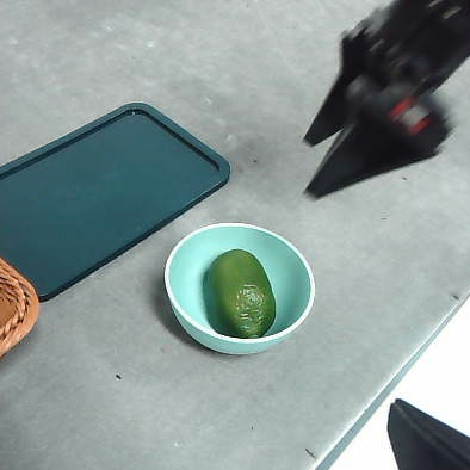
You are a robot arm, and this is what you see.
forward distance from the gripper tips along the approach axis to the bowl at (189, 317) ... 28 cm
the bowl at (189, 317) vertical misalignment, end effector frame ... down 10 cm
